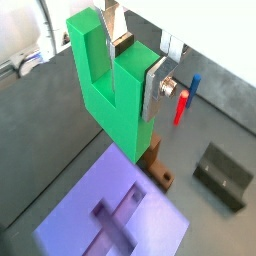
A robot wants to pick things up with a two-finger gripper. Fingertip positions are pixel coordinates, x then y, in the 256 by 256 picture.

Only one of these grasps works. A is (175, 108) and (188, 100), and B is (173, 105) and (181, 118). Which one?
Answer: A

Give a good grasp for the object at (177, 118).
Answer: [[174, 100], [188, 107]]

